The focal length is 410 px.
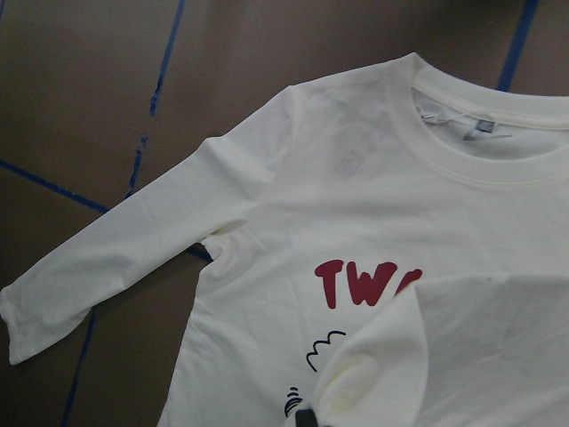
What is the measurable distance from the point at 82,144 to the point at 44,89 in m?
0.132

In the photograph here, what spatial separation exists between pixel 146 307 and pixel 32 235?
251 millimetres

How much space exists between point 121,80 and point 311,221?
346 mm

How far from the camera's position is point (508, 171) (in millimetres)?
358

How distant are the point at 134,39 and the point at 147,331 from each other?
38.9cm

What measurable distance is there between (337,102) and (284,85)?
68 millimetres

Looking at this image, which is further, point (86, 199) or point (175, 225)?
point (86, 199)

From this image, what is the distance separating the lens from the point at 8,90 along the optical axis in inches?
26.73

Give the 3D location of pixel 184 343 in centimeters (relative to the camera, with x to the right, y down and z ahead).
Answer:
(-12.1, 15.7, 49.0)

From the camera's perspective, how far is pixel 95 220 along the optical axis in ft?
1.870

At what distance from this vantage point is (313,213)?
43.1cm

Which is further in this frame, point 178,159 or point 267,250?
point 178,159

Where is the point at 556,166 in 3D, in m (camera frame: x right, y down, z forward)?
(0.226, -0.038, 0.343)

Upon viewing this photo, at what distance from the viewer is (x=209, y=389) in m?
0.471

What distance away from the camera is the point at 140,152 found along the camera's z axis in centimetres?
54.2

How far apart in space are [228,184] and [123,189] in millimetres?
168

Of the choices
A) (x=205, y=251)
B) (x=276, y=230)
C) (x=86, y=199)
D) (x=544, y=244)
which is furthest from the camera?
(x=86, y=199)

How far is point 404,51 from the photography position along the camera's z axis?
404 millimetres

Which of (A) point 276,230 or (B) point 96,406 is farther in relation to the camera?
(B) point 96,406

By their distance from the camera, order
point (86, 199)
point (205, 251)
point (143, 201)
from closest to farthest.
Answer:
1. point (205, 251)
2. point (143, 201)
3. point (86, 199)

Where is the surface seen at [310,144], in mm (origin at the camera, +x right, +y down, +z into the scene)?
(27, -72, 439)

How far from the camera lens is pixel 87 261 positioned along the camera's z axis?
0.568 meters

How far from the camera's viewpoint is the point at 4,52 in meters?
0.691
